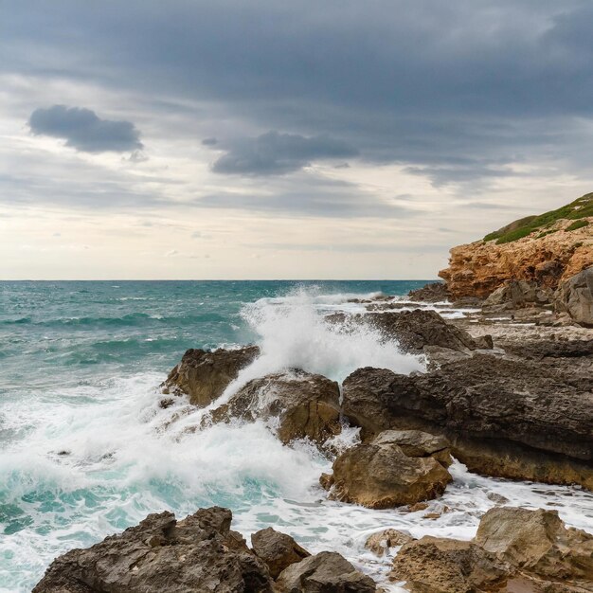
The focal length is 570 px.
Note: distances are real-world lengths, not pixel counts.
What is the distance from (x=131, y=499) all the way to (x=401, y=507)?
13.6 ft

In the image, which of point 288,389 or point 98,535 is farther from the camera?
point 288,389

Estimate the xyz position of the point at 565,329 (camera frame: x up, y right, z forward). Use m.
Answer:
(-1.17, 9.63, 20.31)

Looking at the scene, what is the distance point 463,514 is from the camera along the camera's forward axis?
313 inches

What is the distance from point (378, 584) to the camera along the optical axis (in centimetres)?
600

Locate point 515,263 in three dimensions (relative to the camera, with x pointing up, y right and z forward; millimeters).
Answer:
(2154, 14452, 37312)

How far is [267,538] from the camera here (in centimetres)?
639

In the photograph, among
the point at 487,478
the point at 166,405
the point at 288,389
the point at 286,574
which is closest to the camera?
the point at 286,574

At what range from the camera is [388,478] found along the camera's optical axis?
334 inches

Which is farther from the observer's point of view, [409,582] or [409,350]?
[409,350]

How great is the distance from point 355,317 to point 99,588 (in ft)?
45.5

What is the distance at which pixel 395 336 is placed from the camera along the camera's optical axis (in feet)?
50.2

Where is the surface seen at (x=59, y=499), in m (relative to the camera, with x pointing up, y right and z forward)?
(-3.24, -3.78, 9.02)

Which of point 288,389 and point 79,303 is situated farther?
point 79,303

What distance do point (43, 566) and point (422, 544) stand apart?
179 inches

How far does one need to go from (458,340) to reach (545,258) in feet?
75.7

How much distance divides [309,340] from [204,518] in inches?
320

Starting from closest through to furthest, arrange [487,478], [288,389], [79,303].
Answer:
[487,478]
[288,389]
[79,303]

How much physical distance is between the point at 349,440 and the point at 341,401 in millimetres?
1194

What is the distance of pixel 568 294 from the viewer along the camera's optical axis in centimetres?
2242

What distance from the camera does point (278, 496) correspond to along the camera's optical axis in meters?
9.19

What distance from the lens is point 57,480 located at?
9500mm

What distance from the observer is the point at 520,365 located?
11.9m
